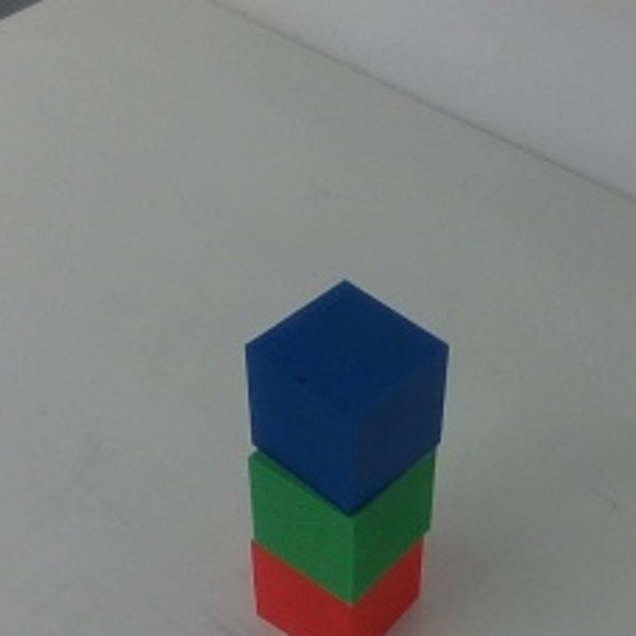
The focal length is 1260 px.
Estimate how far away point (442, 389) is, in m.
0.44
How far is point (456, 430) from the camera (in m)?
0.61
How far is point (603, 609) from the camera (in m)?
0.54
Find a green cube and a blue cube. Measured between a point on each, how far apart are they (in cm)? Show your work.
Green cube: pixel (338, 548), depth ≈ 45.4 cm
Blue cube: pixel (344, 366), depth ≈ 41.3 cm
Gap across the image ≈ 6.4 cm
Depth gap = 45.4 - 41.3 = 4.1 cm
Total distance = sqrt(gap across the image^2 + depth gap^2) = sqrt(6.4^2 + 4.1^2) = 7.6 cm
